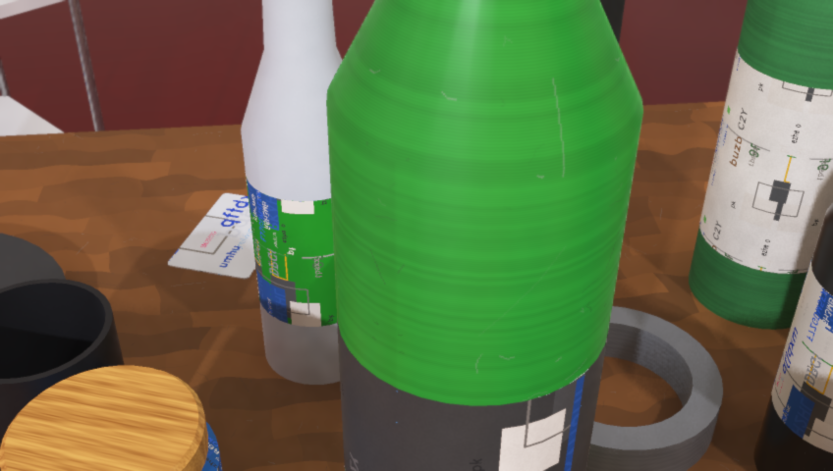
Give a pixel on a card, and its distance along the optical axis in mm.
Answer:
[220, 240], 610 mm

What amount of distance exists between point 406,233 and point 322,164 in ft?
0.616

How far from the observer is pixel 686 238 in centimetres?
61.7

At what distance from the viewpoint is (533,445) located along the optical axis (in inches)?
11.44

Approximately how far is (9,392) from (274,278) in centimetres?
13.3

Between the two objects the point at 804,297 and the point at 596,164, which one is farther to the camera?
the point at 804,297

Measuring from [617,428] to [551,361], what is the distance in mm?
191

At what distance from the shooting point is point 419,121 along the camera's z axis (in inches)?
9.21

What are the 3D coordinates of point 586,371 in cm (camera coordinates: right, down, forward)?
(5.1, 4.1, 28.9)

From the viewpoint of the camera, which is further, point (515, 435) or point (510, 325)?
point (515, 435)

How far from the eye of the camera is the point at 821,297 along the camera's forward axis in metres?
0.390

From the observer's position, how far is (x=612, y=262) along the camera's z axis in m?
0.272

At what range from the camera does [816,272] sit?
0.392 m

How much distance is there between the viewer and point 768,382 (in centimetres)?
50.8

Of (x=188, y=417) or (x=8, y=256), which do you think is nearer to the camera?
(x=188, y=417)

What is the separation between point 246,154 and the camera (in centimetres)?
44.3

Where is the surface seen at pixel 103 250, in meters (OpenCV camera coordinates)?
(-0.197, 0.010, 0.601)

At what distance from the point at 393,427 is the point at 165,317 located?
0.954 feet
